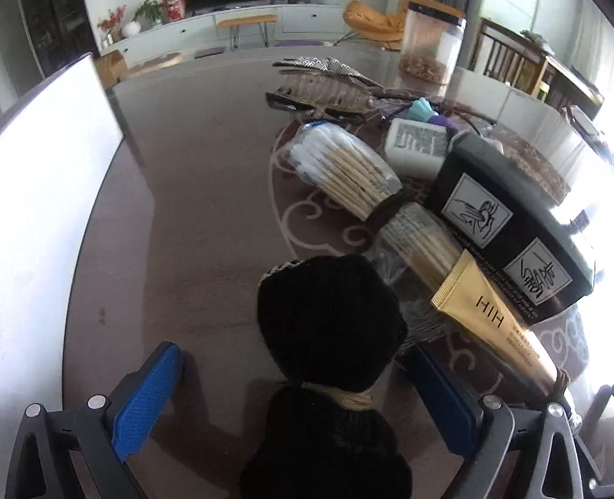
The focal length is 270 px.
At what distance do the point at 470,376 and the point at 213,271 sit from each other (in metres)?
0.14

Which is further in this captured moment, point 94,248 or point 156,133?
point 156,133

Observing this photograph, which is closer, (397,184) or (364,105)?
(397,184)

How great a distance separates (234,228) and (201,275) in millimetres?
31

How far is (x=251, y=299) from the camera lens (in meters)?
0.12

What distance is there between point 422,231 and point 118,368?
0.15 metres

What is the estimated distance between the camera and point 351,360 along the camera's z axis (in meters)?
0.08

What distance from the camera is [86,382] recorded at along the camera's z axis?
0.09 m

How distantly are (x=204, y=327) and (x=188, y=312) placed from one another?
1.1cm

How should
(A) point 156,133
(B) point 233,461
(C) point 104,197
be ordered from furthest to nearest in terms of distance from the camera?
(A) point 156,133 → (C) point 104,197 → (B) point 233,461

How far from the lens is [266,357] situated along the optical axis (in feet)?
0.34

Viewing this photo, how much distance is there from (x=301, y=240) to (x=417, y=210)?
59mm

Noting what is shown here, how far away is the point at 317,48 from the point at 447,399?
0.45m

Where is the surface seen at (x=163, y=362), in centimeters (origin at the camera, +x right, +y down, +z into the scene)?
(-5.3, 4.1, 8.3)

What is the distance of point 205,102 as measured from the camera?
22.4 centimetres

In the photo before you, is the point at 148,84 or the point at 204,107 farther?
the point at 148,84

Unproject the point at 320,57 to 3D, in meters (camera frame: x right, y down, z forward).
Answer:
(0.023, -0.267, 0.305)

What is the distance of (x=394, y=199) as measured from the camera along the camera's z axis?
11.6 cm

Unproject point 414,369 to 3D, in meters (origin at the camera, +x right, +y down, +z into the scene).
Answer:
(0.044, 0.047, 0.094)

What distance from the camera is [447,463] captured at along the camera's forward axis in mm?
77

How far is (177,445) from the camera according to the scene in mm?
81

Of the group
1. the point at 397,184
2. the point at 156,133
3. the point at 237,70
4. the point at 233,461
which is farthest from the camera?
the point at 237,70

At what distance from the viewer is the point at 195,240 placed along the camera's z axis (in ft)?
0.45
